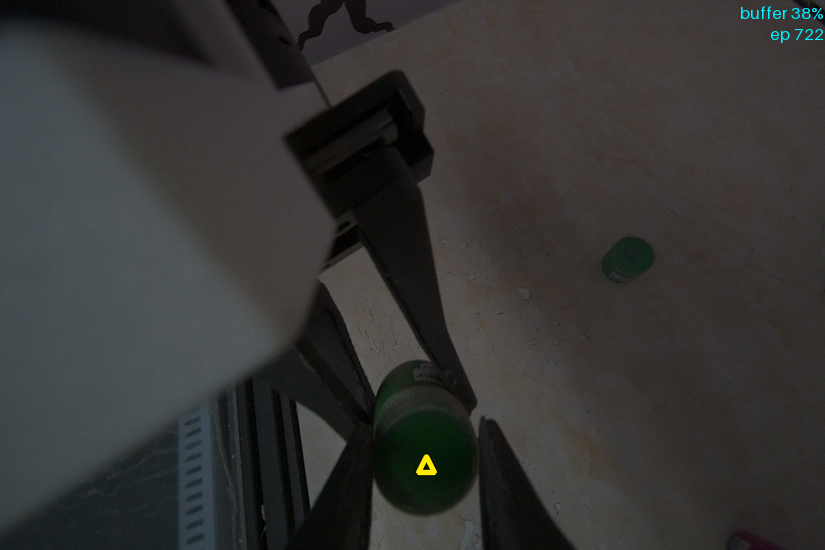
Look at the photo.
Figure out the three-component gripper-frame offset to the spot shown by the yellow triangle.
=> right by 0.1 cm; down by 0.1 cm; back by 0.6 cm
